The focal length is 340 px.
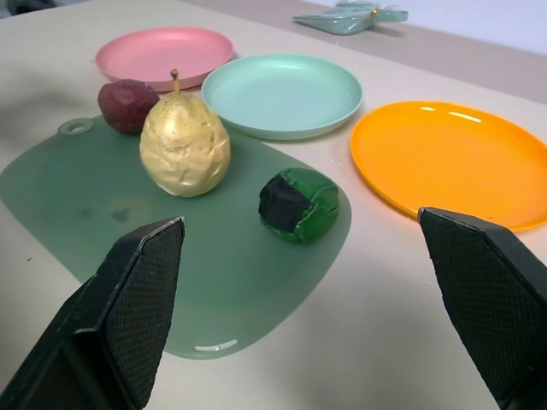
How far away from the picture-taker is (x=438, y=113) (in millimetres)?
385

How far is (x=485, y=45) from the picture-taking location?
0.583 meters

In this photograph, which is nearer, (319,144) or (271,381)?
(271,381)

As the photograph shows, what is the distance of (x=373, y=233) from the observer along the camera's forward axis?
0.884 feet

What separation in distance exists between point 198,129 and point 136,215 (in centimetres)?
9.2

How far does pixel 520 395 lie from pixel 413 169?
0.283 m

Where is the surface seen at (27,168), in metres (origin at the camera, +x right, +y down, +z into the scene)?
(-0.234, -0.034, 0.321)

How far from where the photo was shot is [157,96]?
1.137 feet

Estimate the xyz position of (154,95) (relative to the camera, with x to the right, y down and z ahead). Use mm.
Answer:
(-118, -110, 341)

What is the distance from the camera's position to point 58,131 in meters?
0.366

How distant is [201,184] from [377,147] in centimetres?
18.4

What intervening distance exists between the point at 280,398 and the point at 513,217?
236 millimetres

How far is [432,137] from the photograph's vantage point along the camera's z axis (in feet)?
1.183

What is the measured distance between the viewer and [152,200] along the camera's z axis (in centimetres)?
29.1

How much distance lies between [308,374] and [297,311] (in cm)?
3.9

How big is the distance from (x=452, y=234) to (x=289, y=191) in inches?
6.08

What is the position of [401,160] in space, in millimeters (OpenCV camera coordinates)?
(127, -43, 332)

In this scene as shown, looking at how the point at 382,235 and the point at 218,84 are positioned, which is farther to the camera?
the point at 218,84

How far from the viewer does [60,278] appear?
23.9 cm

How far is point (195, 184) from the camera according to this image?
0.264 meters

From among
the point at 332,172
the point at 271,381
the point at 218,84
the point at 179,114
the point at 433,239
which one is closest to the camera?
the point at 433,239

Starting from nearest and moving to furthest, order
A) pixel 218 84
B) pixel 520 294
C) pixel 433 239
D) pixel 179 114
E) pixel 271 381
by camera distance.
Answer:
pixel 520 294 → pixel 433 239 → pixel 271 381 → pixel 179 114 → pixel 218 84

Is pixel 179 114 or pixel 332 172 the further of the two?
pixel 332 172
